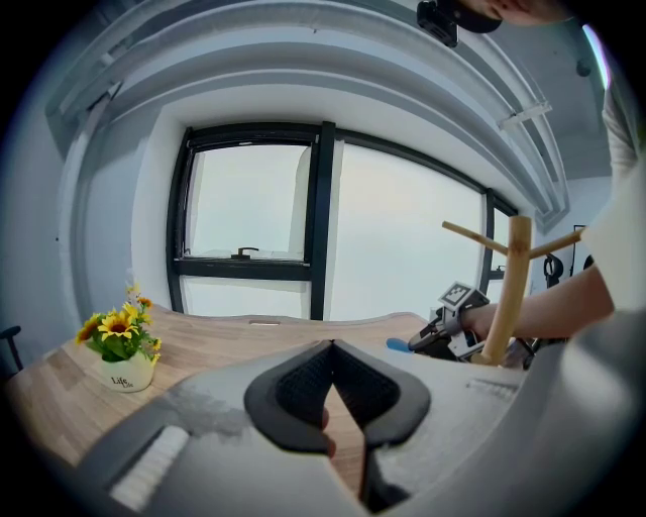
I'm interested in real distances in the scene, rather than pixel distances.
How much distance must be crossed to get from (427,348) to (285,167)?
3.349 feet

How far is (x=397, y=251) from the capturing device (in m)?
0.978

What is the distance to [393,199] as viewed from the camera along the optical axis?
3.059 ft

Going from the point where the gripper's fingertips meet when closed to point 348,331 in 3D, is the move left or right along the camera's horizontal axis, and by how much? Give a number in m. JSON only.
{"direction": "right", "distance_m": 0.072}

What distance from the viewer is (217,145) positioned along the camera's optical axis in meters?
0.674

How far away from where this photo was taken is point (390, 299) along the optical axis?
3.318 feet

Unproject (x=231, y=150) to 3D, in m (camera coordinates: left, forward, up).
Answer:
(0.579, 0.717, 0.680)

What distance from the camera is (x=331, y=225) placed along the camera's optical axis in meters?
0.889

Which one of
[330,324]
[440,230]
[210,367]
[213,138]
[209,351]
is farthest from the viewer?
[440,230]

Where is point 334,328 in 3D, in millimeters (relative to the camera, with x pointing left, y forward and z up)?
(-29, 538, -246)

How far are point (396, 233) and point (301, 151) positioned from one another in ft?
2.602

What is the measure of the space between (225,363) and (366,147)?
1.273m

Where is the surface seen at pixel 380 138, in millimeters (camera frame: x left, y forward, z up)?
(-351, 811, 815)

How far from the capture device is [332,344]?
0.100 m

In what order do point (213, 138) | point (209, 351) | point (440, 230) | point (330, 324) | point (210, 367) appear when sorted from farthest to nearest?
point (440, 230), point (213, 138), point (330, 324), point (209, 351), point (210, 367)

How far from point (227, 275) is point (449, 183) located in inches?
69.83

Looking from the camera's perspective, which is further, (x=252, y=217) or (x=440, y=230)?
(x=440, y=230)

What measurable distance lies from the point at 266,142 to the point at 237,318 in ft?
3.115

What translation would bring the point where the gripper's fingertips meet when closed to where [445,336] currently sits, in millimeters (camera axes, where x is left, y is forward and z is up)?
(-227, 128, -94)

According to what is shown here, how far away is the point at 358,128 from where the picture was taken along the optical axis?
753mm

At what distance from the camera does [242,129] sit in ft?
2.225

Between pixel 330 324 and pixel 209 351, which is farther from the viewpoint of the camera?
pixel 330 324

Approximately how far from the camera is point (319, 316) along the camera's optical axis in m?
0.845

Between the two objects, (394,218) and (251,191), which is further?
(394,218)

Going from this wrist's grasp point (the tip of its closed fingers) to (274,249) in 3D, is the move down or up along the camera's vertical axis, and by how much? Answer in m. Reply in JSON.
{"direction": "up", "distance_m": 0.127}

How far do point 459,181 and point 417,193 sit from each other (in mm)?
561

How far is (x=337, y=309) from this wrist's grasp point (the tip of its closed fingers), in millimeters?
898
